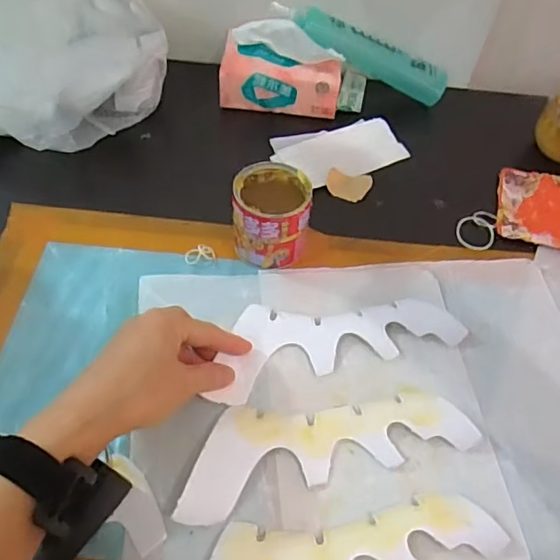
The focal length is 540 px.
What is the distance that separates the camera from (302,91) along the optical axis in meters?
0.59

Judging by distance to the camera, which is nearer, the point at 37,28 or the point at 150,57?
the point at 37,28

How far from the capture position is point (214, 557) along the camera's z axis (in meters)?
0.33

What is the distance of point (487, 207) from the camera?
1.775ft

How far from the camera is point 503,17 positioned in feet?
2.47

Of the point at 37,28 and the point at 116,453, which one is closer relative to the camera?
the point at 116,453

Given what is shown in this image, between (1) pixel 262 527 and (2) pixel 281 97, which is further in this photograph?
(2) pixel 281 97

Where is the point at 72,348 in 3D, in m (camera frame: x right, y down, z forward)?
(-0.161, 0.053, 0.419)

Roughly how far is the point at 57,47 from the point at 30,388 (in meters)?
0.31

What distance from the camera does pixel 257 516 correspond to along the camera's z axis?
13.94 inches

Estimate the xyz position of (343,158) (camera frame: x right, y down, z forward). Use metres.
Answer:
(0.067, -0.129, 0.576)

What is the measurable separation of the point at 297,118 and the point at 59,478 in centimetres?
45.7

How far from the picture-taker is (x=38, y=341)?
1.375 ft

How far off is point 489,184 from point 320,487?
36.4cm

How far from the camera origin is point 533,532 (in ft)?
1.18

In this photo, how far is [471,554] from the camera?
1.139ft

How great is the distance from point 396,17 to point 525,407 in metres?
0.46

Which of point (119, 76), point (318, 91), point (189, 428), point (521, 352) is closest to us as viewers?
point (189, 428)

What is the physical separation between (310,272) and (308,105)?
222mm

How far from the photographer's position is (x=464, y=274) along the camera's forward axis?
1.601ft

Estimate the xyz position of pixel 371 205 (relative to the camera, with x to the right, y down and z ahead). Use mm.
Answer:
(92, -74, 541)

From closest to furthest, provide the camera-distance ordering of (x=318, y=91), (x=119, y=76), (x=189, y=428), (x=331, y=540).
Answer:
(x=331, y=540)
(x=189, y=428)
(x=119, y=76)
(x=318, y=91)
